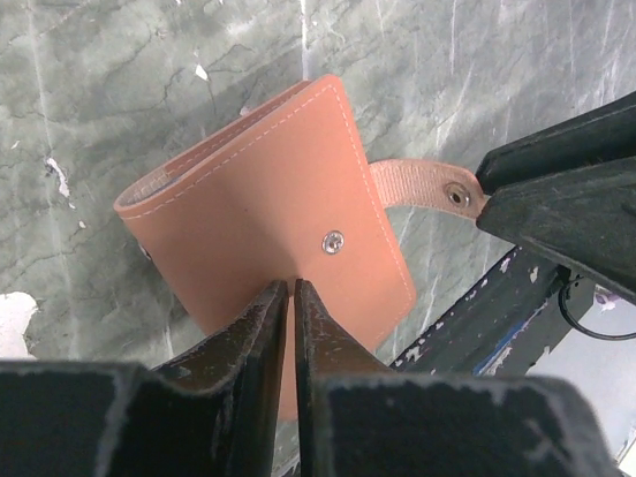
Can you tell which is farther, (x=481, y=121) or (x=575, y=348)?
(x=575, y=348)

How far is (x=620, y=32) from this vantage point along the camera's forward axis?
274 millimetres

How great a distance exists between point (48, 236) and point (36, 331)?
0.027 metres

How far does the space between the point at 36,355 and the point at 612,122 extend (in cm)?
17.5

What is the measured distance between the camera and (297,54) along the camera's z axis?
146 mm

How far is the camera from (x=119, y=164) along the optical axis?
12.2 cm

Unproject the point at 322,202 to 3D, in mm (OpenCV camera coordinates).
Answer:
(1, -12, 148)

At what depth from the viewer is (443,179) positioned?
156mm

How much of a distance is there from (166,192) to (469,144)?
15.3 cm

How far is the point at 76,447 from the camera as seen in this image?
0.030 meters

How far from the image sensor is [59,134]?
0.366 feet

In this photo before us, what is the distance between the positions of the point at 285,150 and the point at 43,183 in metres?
0.065

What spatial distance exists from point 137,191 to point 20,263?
35 millimetres

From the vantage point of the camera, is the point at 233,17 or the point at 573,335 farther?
the point at 573,335

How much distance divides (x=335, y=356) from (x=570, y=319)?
0.271 meters

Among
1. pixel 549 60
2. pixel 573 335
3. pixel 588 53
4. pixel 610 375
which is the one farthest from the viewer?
pixel 610 375

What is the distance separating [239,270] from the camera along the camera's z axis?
0.449 feet

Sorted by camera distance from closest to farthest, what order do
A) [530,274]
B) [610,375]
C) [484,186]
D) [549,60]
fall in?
[484,186]
[549,60]
[530,274]
[610,375]

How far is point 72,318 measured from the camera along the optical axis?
0.416 ft

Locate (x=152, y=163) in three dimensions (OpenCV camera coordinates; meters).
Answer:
(-0.047, -0.022, 0.128)

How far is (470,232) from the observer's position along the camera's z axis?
23.8 cm

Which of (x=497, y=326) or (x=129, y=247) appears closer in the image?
(x=129, y=247)

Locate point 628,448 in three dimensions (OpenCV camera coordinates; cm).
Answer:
(45.1, 30.5, 66.2)
